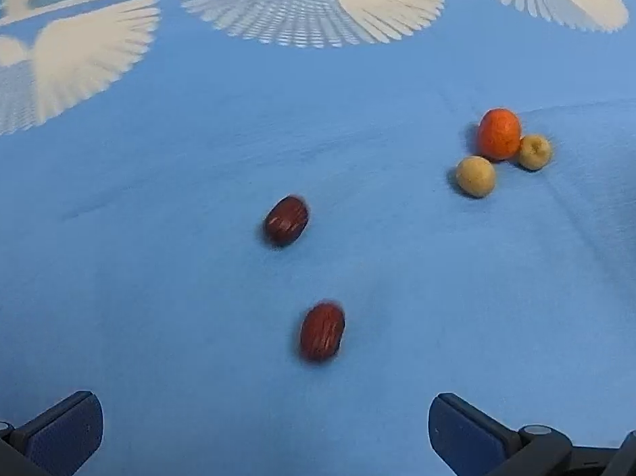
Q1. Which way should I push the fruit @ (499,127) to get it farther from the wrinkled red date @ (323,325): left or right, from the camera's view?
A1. Right.

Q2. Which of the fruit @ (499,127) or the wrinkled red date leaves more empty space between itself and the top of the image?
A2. The wrinkled red date.

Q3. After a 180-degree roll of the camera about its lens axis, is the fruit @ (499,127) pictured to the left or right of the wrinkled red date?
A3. Left.

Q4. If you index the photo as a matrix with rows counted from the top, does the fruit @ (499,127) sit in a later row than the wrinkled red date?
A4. No.

